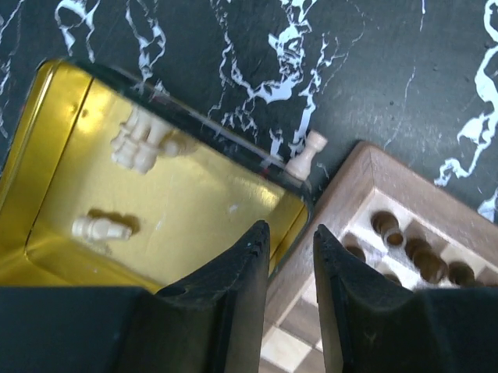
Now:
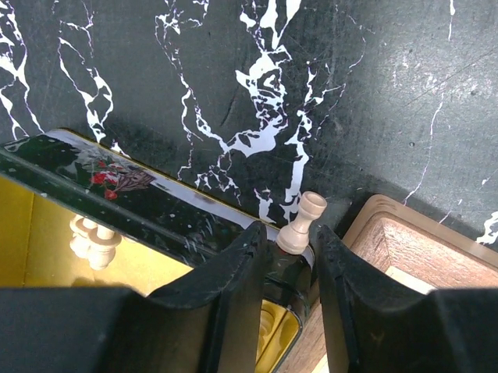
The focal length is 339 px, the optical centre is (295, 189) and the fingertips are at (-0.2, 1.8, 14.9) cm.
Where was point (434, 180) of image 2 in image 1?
[405, 132]
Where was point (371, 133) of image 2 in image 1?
[363, 93]
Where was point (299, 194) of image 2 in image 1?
[305, 136]
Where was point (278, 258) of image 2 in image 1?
[288, 178]
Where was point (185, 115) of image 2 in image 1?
[223, 65]
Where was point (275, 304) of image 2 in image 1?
[294, 197]
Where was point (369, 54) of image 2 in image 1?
[366, 34]
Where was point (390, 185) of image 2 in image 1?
[374, 134]
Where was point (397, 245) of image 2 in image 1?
[380, 170]
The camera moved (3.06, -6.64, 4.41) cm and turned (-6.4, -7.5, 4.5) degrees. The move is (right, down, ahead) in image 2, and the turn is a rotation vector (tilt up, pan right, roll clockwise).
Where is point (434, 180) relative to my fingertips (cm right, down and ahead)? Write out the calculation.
In image 1: (405, 132)
Lens distortion: small
Without the rotation = (405, 132) rotated by (6.4, 7.5, -4.5) degrees = (454, 77)
Disparity in y = 77 - 180 = -103 px
Pixels from centre = 77 - 189 = -112 px
Depth = (focal length · move down - pixels from centre · move ahead) / disparity = (339 · (-6.64) - (-112) · 4.41) / (-103) = (-2250.96 - (-493.92)) / (-103) = -1757.04 / (-103) = 17.1 cm
Right of the camera = (x - centre x) · depth / focal length = (434 - 295) · 17.1 / 339 = 7.0 cm
Down from the camera = (y - centre y) · depth / focal length = (180 - 189) · 17.1 / 339 = -0.5 cm
Offset = (right, down, depth) - fingertips = (7.0, -0.5, 17.1) - (-0.2, 1.8, 14.9) = (7.2, -2.3, 2.2) cm
Would closing now pinch that exact spot? no
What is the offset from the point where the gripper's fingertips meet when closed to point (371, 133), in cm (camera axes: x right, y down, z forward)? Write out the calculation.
In image 1: (363, 93)
Lens distortion: small
Without the rotation = (363, 93) rotated by (6.4, 7.5, -4.5) degrees = (404, 39)
Disparity in y = 39 - 133 = -94 px
Pixels from centre = 39 - 189 = -150 px
Depth = (focal length · move down - pixels from centre · move ahead) / disparity = (339 · (-6.64) - (-150) · 4.41) / (-94) = (-2250.96 - (-661.5)) / (-94) = -1589.46 / (-94) = 16.9 cm
Right of the camera = (x - centre x) · depth / focal length = (371 - 295) · 16.9 / 339 = 3.8 cm
Down from the camera = (y - centre y) · depth / focal length = (133 - 189) · 16.9 / 339 = -2.8 cm
Offset = (right, down, depth) - fingertips = (3.8, -2.8, 16.9) - (-0.2, 1.8, 14.9) = (4.0, -4.6, 2.0) cm
Would closing now pinch that exact spot? no
